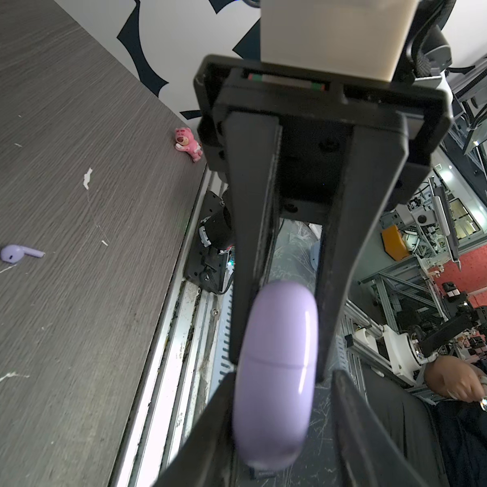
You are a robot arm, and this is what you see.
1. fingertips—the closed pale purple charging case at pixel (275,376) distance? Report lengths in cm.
3.6
